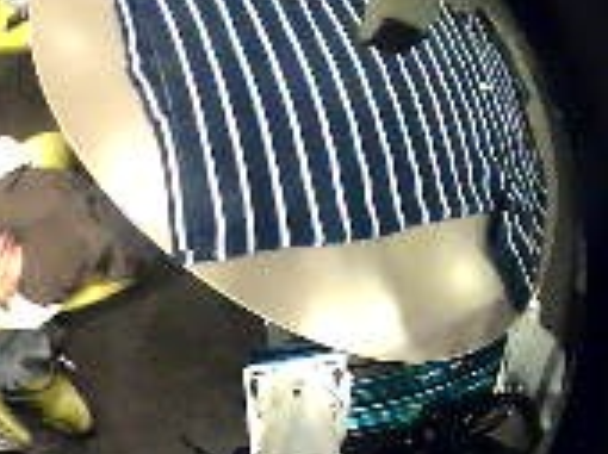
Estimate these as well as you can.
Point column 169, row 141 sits 230 mm from the camera.
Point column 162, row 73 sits 218 mm from the camera.
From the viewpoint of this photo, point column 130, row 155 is 226 mm away.
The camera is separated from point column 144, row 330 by 949 mm.
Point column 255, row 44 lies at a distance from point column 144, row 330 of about 1107 mm.
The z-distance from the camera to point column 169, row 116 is 225 mm.
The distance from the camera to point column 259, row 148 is 247 mm.
